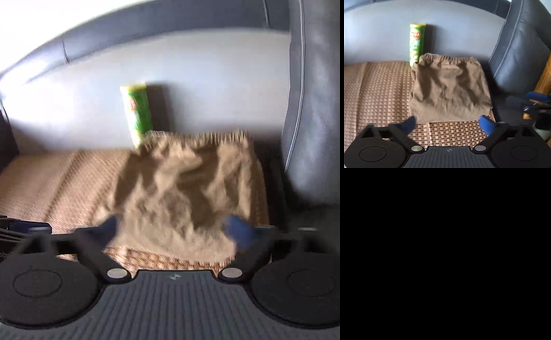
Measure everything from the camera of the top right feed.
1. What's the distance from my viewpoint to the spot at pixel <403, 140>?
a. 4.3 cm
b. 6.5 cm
b. 6.5 cm
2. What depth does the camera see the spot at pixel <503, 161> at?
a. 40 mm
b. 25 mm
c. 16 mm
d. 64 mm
a. 40 mm
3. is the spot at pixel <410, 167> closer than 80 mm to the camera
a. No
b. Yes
b. Yes
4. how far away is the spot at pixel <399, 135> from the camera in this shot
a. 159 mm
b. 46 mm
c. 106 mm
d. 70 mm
d. 70 mm
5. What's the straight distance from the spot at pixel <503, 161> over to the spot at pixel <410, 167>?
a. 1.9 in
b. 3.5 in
a. 1.9 in
